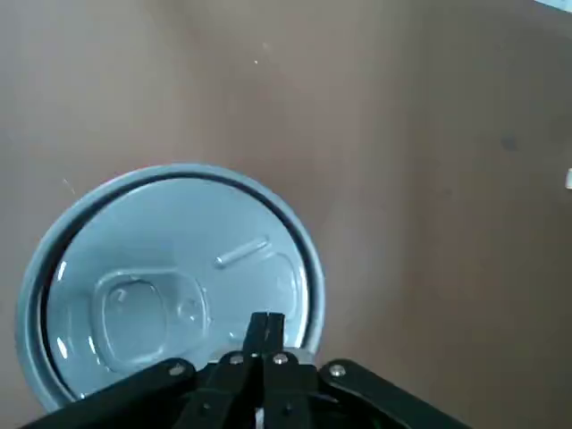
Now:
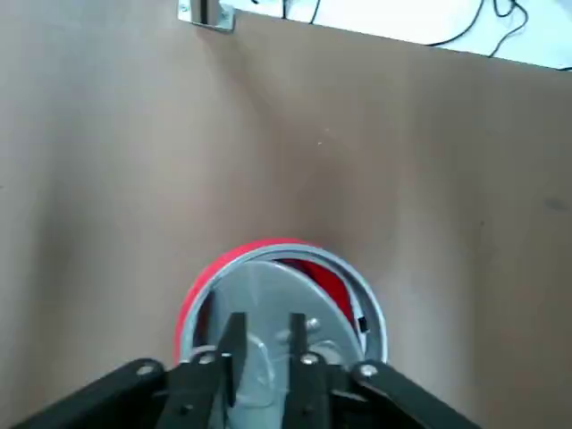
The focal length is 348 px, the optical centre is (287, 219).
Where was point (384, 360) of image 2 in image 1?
[324, 314]
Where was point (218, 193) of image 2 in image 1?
[122, 120]
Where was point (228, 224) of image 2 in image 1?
[137, 160]
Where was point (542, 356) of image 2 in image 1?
[484, 299]
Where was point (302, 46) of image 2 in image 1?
out of view
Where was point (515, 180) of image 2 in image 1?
[467, 117]
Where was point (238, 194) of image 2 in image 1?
[149, 122]
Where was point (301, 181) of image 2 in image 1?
[230, 109]
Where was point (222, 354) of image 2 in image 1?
on the gripper
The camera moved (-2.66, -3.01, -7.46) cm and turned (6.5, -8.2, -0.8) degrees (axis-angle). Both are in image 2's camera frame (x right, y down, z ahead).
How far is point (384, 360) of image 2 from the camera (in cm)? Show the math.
In image 1: (324, 314)
Lens distortion: small
Corrected for the turn = (324, 314) rotated by (-6.5, 8.2, 0.8) degrees = (376, 362)
Shift in x = 376 - 384 = -8 px, too small to triangulate
Depth ~ 29.7 cm
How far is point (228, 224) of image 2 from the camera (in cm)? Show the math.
In image 1: (137, 160)
Lens distortion: small
Corrected for the turn = (137, 160) rotated by (-6.5, 8.2, 0.8) degrees = (195, 200)
Shift in x = 195 - 228 = -33 px
Pixels from centre = 195 - 287 = -92 px
Depth = (focal length * move right - pixels from centre * move ahead) / shift = (348 * (-2.66) - (-92) * (-7.46)) / (-33) = (-925.68 - 686.32) / (-33) = -1612 / (-33) = 48.8 cm
